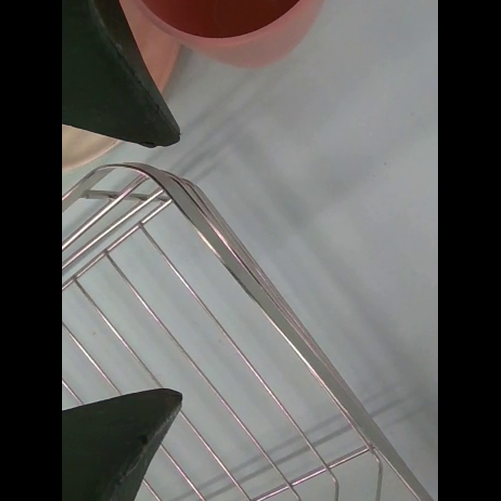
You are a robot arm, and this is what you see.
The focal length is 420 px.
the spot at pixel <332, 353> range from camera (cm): 27.5
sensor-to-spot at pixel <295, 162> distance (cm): 25.1
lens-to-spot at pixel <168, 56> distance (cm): 23.5
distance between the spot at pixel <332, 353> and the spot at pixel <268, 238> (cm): 8.6
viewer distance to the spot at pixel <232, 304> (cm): 27.6
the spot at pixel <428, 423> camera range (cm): 27.8
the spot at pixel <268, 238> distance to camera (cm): 26.3
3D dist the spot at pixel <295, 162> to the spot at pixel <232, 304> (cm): 9.7
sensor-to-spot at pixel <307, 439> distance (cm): 29.1
